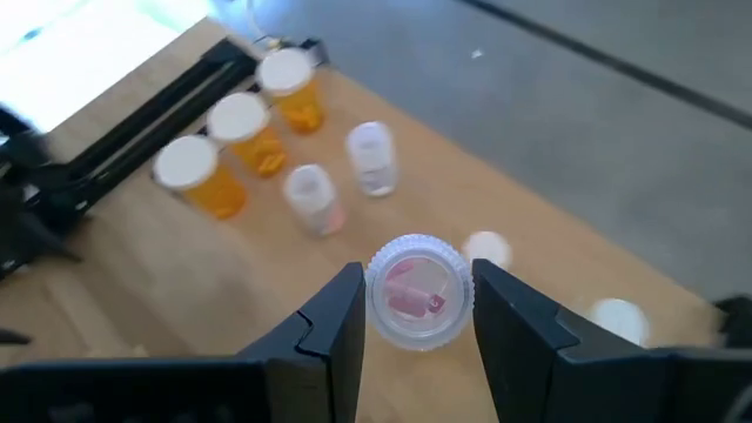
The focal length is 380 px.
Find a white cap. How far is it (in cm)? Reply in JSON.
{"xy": [186, 162], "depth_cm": 28.2}
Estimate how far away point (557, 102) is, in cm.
138.5
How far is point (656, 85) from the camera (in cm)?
137.2
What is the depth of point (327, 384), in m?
0.060
